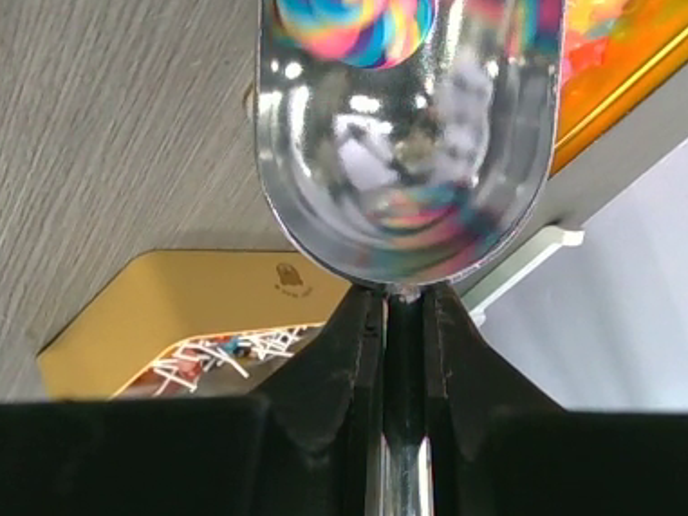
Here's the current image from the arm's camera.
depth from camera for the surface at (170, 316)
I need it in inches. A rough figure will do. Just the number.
14
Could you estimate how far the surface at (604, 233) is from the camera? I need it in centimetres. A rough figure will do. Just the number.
72
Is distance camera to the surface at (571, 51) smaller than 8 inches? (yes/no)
No
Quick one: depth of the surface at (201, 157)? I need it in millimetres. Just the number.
309
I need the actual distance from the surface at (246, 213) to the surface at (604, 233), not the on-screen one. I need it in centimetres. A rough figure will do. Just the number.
48
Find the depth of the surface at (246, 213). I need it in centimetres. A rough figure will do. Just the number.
37
